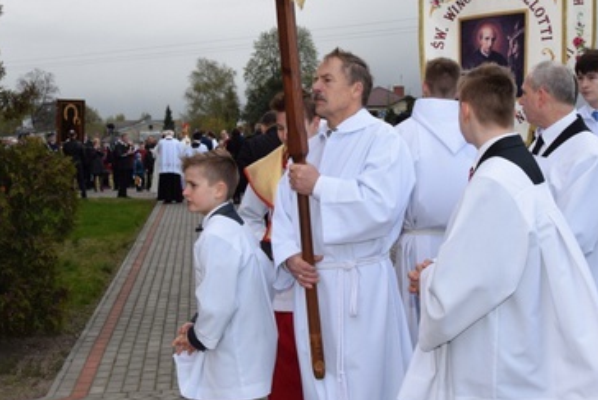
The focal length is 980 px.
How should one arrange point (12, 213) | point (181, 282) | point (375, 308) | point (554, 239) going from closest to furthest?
point (554, 239), point (375, 308), point (12, 213), point (181, 282)

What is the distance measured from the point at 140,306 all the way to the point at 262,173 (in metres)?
6.03

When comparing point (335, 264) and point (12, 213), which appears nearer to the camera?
point (335, 264)

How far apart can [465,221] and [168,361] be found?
5.06 meters

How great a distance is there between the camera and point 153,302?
11.1 m

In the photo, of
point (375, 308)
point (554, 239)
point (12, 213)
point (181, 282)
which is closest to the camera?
point (554, 239)

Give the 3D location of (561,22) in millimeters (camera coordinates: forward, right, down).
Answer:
(7862, 2127, -1440)

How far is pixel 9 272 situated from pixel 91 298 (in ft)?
11.6

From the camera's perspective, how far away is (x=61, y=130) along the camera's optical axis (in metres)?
22.0

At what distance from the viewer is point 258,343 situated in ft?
14.2

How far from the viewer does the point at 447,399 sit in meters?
3.60

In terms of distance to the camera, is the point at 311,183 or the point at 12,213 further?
the point at 12,213

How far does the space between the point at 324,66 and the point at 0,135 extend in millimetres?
4503

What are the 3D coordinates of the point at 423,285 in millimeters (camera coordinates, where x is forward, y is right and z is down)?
(3582, 455, 313)

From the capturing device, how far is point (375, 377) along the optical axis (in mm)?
4206

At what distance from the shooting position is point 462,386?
139 inches

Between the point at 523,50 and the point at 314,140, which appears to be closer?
the point at 314,140

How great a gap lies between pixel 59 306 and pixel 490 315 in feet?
17.9

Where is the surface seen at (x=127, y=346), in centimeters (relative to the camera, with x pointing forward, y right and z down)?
(864, -150, 128)

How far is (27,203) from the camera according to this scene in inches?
316

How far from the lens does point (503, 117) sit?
12.0 ft

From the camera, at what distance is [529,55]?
806 centimetres

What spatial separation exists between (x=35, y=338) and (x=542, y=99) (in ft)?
19.0
